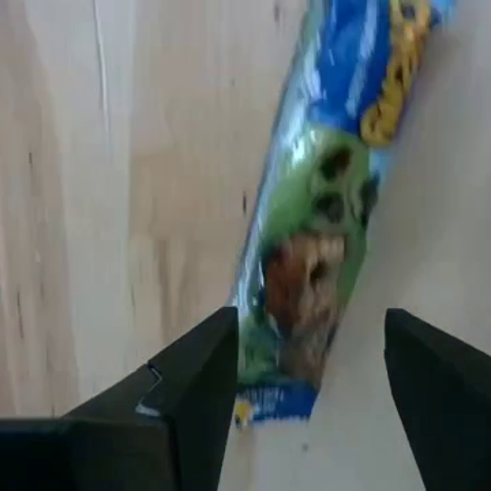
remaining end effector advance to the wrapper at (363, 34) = 1.5 centimetres
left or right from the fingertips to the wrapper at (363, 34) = right
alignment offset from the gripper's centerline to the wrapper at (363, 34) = right 1.1 centimetres, then up 6.7 centimetres
